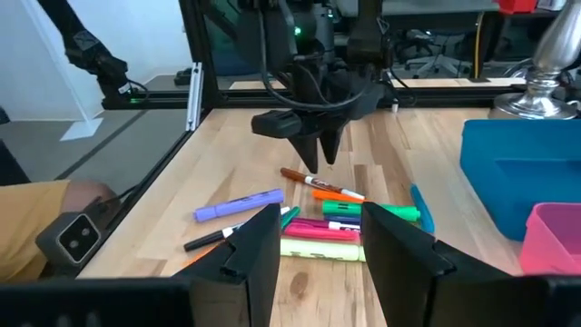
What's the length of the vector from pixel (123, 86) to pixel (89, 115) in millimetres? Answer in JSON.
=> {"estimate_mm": 2452}
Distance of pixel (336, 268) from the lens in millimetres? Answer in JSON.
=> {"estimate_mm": 318}
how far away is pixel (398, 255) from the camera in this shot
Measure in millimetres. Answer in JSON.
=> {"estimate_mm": 75}
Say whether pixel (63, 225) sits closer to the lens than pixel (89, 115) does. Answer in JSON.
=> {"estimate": true}
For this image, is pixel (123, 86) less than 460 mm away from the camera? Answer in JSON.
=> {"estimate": false}
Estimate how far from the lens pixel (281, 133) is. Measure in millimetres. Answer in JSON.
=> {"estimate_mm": 320}
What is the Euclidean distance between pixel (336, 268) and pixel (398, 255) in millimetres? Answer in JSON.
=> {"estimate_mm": 261}
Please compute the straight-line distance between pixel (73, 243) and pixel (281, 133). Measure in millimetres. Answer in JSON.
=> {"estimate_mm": 261}
